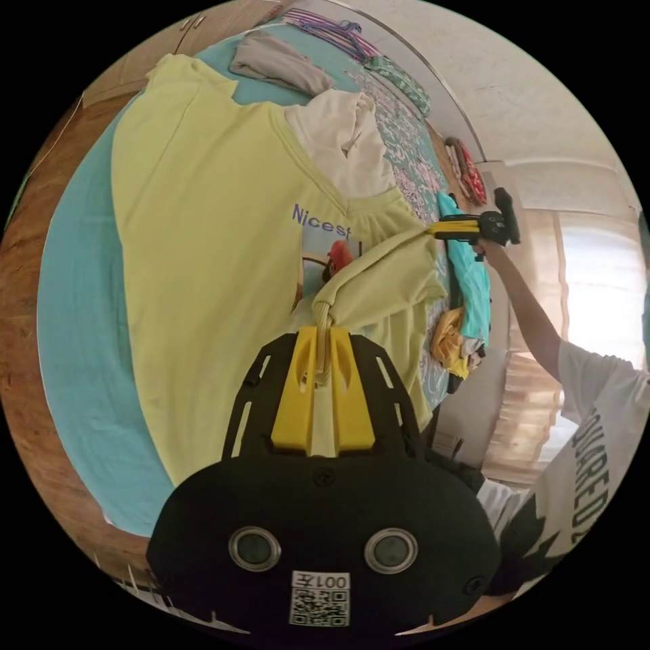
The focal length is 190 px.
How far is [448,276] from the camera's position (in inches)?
24.76

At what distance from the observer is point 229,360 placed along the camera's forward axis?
6.65 inches

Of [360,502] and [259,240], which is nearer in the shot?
[360,502]

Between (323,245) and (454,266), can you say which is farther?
(454,266)

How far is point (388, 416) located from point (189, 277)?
0.191 metres

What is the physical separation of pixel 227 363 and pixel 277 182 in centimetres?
23.1

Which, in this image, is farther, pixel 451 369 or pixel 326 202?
pixel 451 369

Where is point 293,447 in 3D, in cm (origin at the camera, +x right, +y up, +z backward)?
(-1.3, -4.2, -6.1)

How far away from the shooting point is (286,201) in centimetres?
21.0

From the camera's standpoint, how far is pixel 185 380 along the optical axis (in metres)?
0.143

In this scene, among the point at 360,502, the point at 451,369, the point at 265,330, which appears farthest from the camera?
the point at 451,369

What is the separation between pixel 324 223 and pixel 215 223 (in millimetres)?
150

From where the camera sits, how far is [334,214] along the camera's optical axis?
259 millimetres

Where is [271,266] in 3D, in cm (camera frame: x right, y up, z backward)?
(-6.4, 7.3, -19.9)

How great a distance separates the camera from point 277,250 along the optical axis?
20.5 cm

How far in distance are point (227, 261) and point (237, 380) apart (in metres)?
0.121

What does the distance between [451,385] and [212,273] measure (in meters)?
0.816

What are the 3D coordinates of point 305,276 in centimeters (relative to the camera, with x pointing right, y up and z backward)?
(-2.9, 6.8, -22.8)

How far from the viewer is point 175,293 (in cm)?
13.6

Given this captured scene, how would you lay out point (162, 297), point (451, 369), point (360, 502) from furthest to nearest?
point (451, 369), point (162, 297), point (360, 502)

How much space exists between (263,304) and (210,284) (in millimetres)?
58

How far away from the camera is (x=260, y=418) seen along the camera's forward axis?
6.8 cm

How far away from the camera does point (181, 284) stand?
140 millimetres
